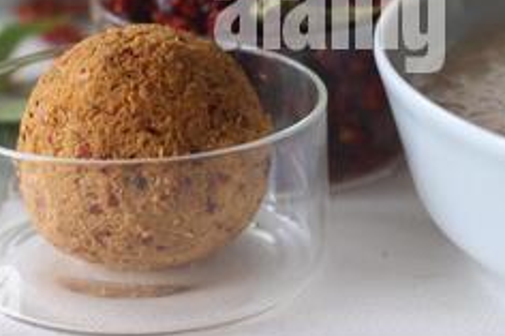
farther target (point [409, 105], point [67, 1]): point [67, 1]
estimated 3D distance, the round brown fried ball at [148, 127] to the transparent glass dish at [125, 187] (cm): 1.4
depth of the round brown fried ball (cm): 50.7
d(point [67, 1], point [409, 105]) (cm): 23.7
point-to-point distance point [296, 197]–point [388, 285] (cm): 2.8
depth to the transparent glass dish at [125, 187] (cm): 50.1
